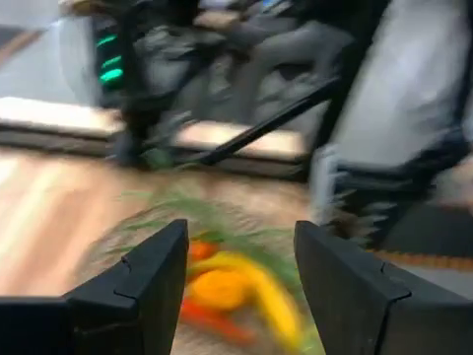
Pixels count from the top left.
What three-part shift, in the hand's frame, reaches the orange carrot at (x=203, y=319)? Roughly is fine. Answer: About 3 centimeters to the left, 27 centimeters down and 25 centimeters forward.
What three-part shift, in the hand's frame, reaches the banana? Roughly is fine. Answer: About 7 centimeters to the right, 25 centimeters down and 26 centimeters forward.
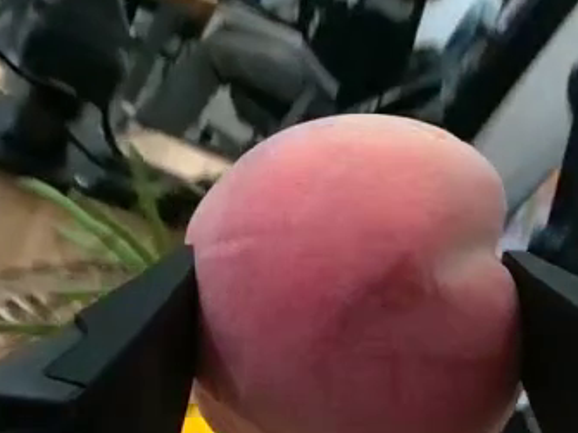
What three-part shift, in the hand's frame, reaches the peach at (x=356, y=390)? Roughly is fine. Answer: About 0 centimeters to the left, 0 centimeters down and 3 centimeters back.
